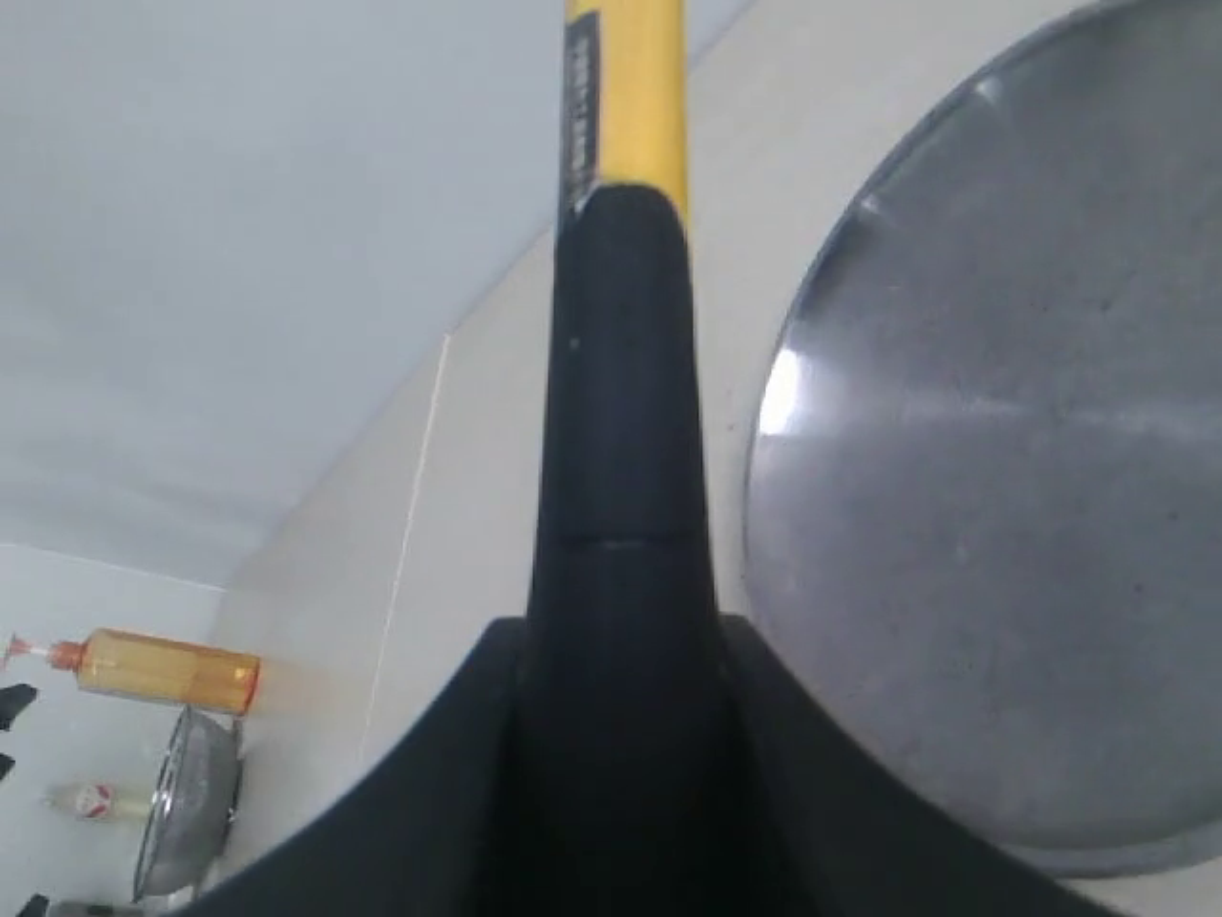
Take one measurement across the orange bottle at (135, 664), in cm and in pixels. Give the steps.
Physical span ~ 8.4 cm
Opposite edges: (130, 698), (141, 634)
Span in pixels = sqrt((141 - 130)**2 + (698 - 634)**2) = 65 px
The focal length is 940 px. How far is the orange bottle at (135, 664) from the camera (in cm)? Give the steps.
Distance = focal length * physical span / span in pixels = 940 * 8.4 / 65 = 121.5 cm
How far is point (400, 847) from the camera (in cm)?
6.9
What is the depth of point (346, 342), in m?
0.843
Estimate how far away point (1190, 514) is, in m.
0.186
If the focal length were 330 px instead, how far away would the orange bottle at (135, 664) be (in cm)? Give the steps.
Distance = focal length * physical span / span in pixels = 330 * 8.4 / 65 = 42.6 cm
